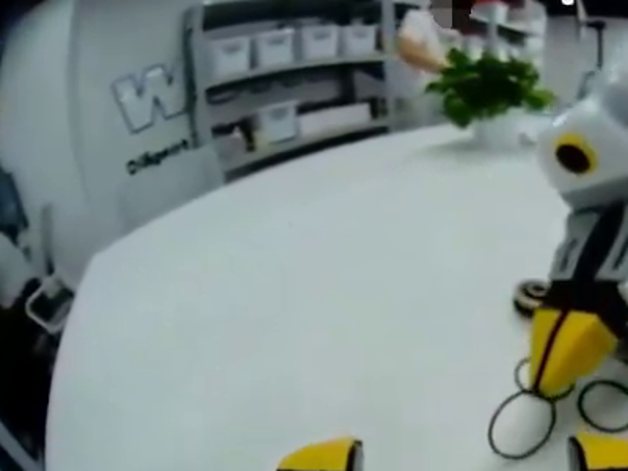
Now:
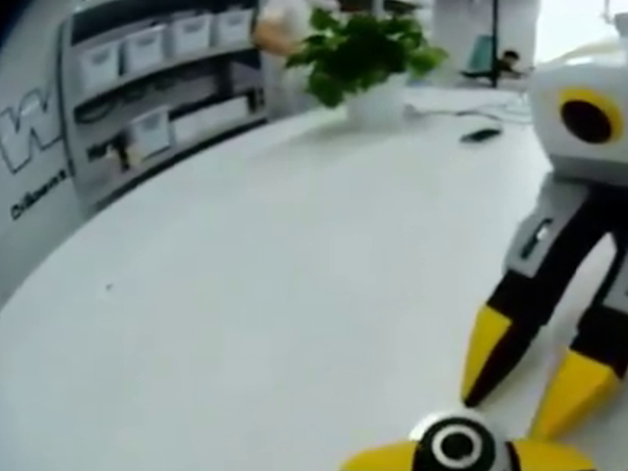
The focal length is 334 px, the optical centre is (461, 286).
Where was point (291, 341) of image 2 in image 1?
[451, 255]
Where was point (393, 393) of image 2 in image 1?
[507, 279]
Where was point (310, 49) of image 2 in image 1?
[445, 79]
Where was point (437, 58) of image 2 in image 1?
[548, 99]
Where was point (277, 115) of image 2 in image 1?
[402, 125]
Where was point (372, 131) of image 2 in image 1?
[493, 151]
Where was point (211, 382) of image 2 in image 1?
[398, 267]
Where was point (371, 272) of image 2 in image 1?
[497, 233]
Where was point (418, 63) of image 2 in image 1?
[533, 101]
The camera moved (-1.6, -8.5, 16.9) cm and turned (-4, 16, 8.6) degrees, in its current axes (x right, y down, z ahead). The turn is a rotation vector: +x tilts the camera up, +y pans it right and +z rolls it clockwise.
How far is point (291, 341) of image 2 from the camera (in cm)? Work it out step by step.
Same point in image 1: (451, 255)
Lens distortion: too large to triangulate
Depth ≈ 18.7 cm
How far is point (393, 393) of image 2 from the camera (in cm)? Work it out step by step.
Same point in image 1: (507, 279)
Lens distortion: small
Corrected for the turn = (507, 279) rotated by (4, -16, -8.6) degrees = (410, 256)
Shift in y = 256 - 393 = -137 px
Pixels from centre = 256 - 286 = -30 px
Depth = (focal length * move down - pixels from centre * move ahead) / shift = (334 * (-8.5) - (-30) * 16.9) / (-137) = (-2839 - (-507)) / (-137) = -2332 / (-137) = 17.0 cm
